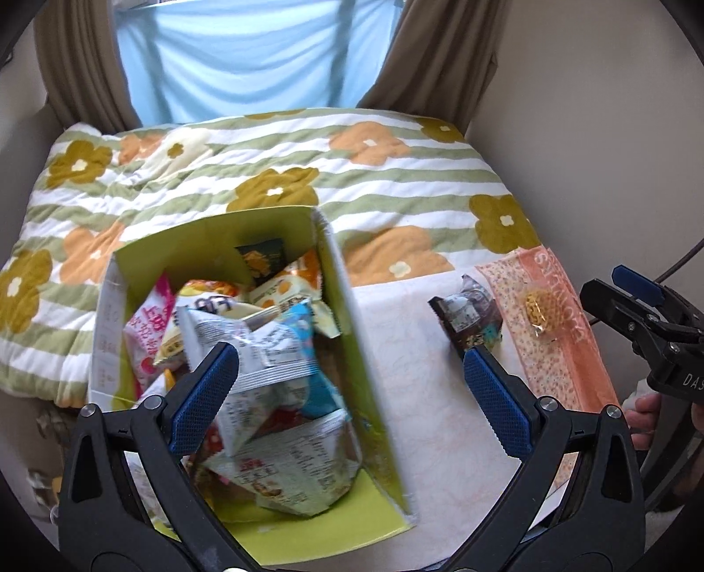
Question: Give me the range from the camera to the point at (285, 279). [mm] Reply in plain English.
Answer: In camera coordinates, the point at (285, 279) has a depth of 288 mm.

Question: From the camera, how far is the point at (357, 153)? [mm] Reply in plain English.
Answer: Measured from the camera, the point at (357, 153) is 909 mm away.

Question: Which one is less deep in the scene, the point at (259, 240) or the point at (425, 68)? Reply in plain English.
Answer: Comparing the point at (259, 240) and the point at (425, 68), the smaller distance from the camera belongs to the point at (259, 240).

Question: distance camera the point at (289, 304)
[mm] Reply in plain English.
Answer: From the lens, the point at (289, 304) is about 267 mm away.

